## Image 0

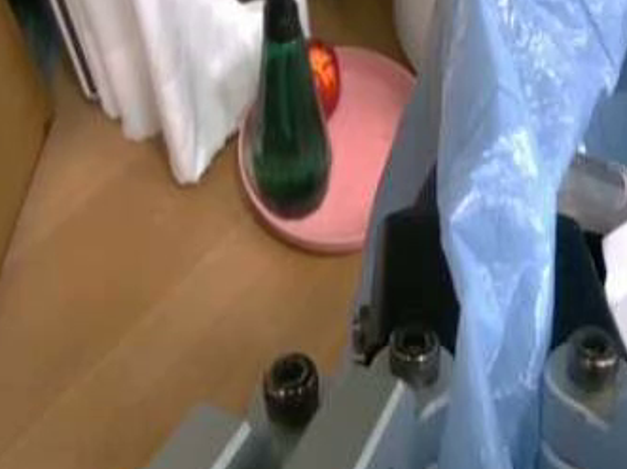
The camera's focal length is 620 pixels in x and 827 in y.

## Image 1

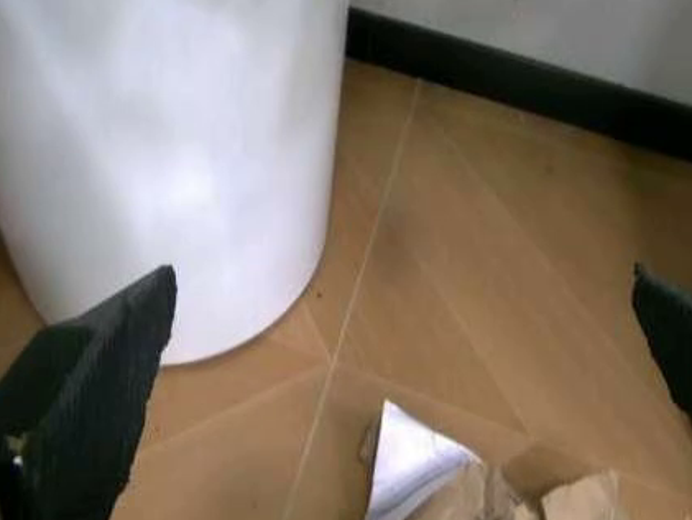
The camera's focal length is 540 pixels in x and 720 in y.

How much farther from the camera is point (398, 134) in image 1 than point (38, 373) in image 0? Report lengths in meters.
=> 0.147m
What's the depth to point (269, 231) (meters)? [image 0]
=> 0.626m
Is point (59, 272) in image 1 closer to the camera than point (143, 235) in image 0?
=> Yes
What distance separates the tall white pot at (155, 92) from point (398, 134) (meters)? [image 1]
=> 0.435m
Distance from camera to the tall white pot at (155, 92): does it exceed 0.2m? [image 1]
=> Yes
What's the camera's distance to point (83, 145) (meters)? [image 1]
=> 0.360m
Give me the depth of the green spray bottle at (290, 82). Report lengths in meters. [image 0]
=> 0.545m
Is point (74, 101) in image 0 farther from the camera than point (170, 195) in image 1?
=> Yes
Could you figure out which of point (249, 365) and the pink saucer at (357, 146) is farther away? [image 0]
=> The pink saucer at (357, 146)
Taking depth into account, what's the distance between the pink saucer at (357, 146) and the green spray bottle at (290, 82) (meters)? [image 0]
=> 0.133m
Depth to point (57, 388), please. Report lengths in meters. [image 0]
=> 0.573m
